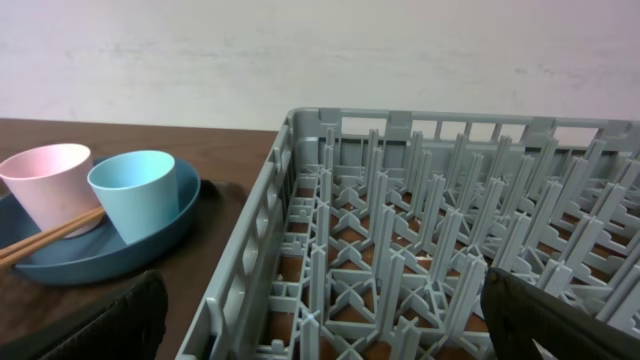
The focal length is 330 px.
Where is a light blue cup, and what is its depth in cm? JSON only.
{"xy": [125, 194], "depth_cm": 28.1}
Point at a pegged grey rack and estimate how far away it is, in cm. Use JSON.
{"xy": [312, 270], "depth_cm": 24.6}
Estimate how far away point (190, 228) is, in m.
0.362
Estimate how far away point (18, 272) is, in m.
0.269
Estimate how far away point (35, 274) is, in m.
0.269
